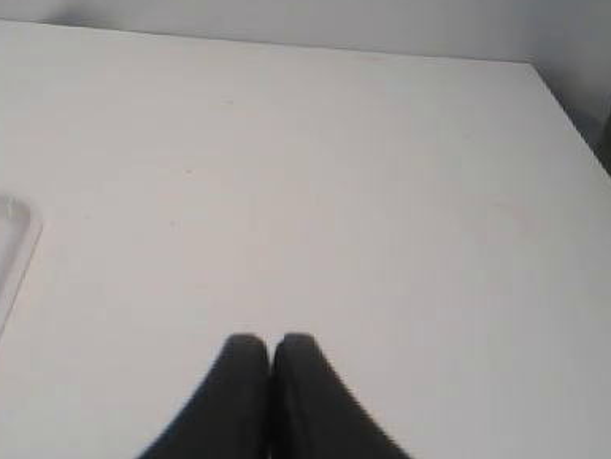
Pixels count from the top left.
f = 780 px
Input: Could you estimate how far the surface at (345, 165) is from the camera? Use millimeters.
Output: 542 mm
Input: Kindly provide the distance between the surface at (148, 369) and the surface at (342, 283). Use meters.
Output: 0.123 m
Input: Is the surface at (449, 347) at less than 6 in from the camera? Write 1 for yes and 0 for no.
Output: 0
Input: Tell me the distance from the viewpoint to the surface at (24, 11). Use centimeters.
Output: 68.4 cm
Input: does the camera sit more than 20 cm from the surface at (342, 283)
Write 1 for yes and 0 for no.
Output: 1
